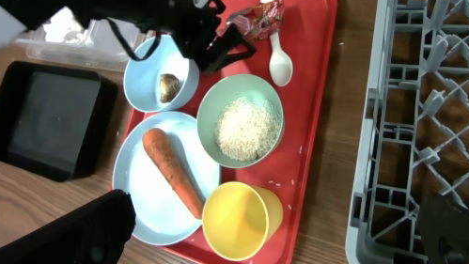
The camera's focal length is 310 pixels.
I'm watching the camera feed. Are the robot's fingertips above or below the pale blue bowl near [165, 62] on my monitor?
below
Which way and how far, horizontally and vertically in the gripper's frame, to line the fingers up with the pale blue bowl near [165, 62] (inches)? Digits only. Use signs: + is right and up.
(-6.7, -3.2)
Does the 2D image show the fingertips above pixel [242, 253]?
yes
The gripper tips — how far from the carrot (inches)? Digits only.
14.6
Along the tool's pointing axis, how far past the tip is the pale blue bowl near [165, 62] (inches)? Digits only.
14.9
